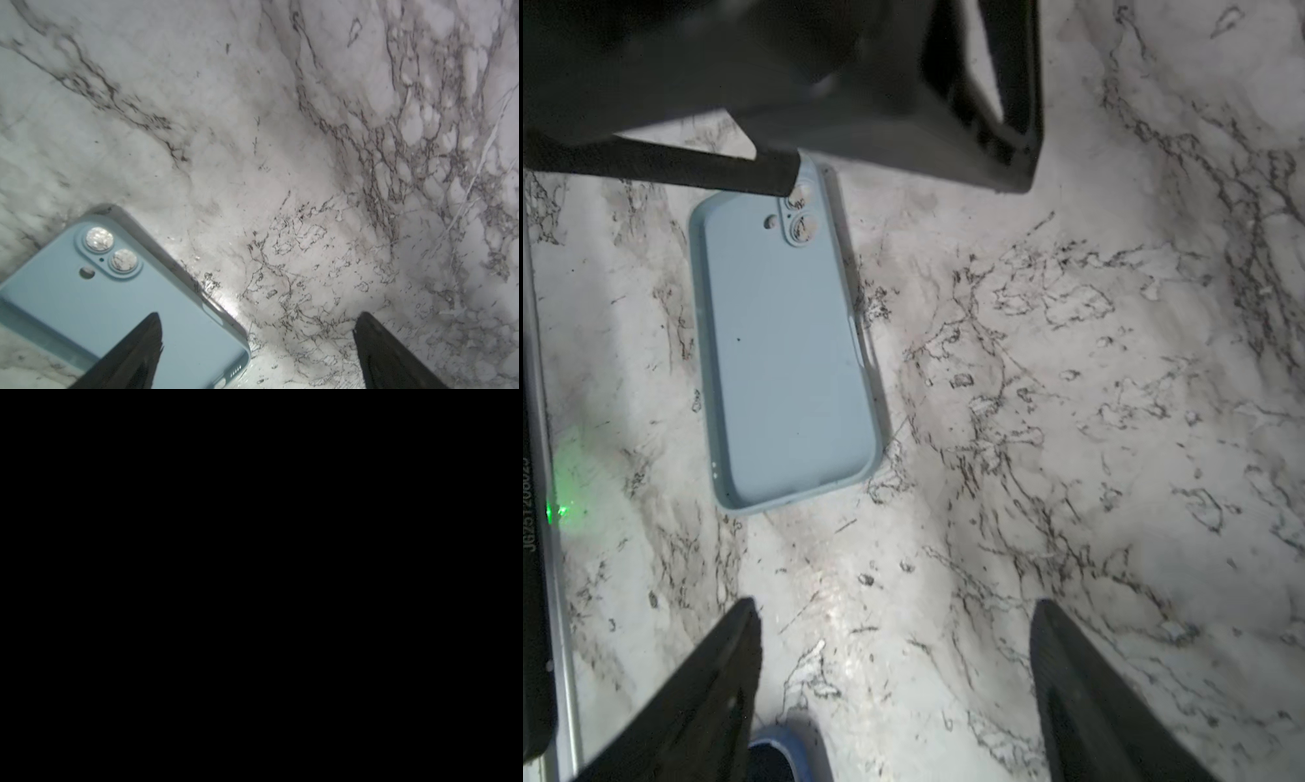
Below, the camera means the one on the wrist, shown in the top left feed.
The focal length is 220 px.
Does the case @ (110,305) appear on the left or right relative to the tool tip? left
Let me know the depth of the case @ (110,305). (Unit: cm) 13.7
